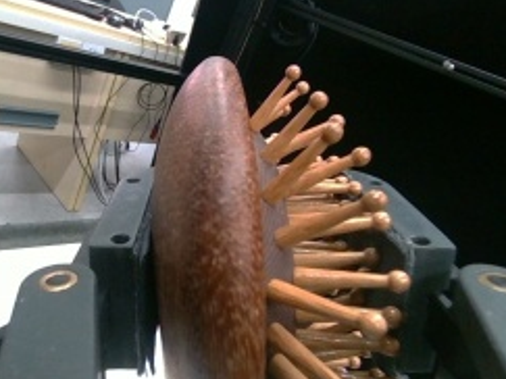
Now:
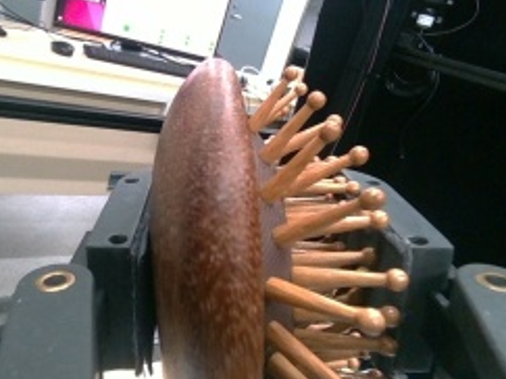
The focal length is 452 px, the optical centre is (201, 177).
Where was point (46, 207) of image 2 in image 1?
out of view
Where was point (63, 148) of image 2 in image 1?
out of view
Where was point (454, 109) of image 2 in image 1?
[327, 60]
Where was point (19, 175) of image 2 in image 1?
out of view
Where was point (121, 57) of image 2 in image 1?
out of view
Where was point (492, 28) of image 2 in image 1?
out of view
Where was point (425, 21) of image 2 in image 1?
out of view
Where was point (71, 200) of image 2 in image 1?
out of view
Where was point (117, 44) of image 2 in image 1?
out of view
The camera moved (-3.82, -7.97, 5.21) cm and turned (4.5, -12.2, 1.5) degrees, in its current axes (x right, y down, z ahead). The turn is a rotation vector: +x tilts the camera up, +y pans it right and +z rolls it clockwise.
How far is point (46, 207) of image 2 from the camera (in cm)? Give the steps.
In image 1: out of view, so can't triangulate
Estimated depth ≈ 196.9 cm
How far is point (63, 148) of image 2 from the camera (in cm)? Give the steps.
In image 1: out of view, so can't triangulate
Estimated depth ≈ 137.0 cm
